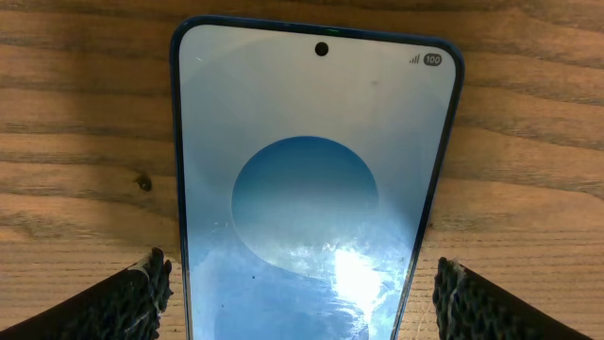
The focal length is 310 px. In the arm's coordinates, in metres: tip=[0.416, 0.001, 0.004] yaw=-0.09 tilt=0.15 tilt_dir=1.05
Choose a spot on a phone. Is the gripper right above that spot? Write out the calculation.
Phone: pixel (315, 105)
Spot straight below the gripper: (299, 259)
Error right in the picture ≈ 0.004 m
Error up in the picture ≈ 0.053 m
Picture right, in the arm's axes = (cos(yaw), sin(yaw)) = (cos(-0.09), sin(-0.09)) = (0.996, -0.090)
Picture up, in the arm's axes = (-sin(yaw), cos(yaw)) = (0.090, 0.996)
Move = error right × picture right + error up × picture up = 0.004 × (0.996, -0.090) + 0.053 × (0.090, 0.996) = (0.009, 0.052) m
New position = tip + move = (0.416, 0.001) + (0.009, 0.052) = (0.425, 0.053) m
Length of the move = √(0.009² + 0.052²) = 0.053 m
Lined up (within 0.02 m)? 0.053 ≥ 0.02, so no
